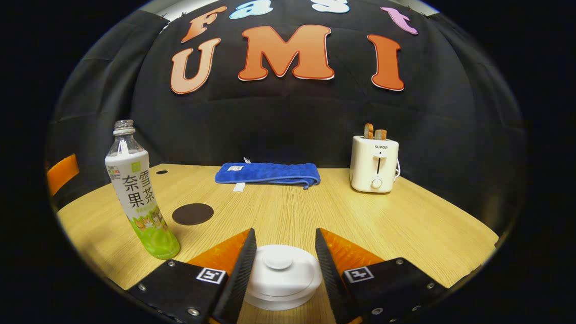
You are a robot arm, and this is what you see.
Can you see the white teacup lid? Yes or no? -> Yes
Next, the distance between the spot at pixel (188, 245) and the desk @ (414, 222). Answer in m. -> Around 0.422 m
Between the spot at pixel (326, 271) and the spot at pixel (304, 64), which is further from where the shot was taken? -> The spot at pixel (304, 64)
